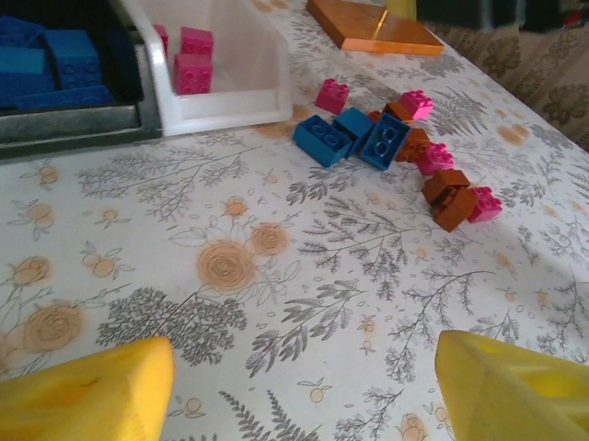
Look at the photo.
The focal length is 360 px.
Between the blue brick at (x=322, y=140) and the pink brick at (x=331, y=95), the object the gripper's fingertips would have to travel farther to reach is the pink brick.
In this photo, the way the pink brick at (x=331, y=95) must go, left or right, to reach the brown brick at (x=451, y=197) is right.
As viewed by the camera, the legos sits, relative to the gripper fingers, on the right.
In this shot, the vertical image direction of the brown brick at (x=451, y=197) with respect to the pink brick at (x=331, y=95) is down.
